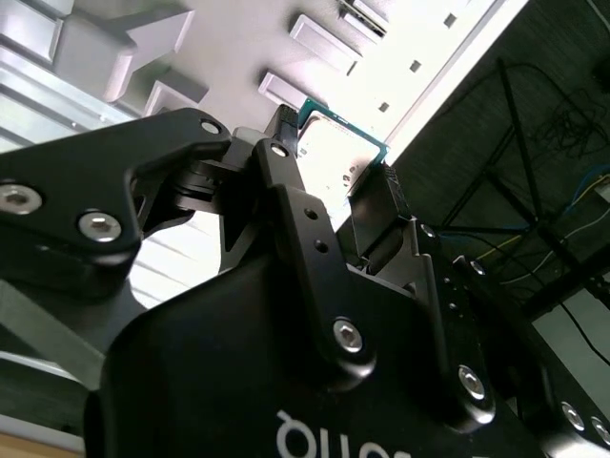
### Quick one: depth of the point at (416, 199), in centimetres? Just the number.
133.5

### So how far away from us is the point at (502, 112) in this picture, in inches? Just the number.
45.8

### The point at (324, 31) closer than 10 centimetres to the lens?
no

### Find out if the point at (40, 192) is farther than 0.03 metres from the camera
yes

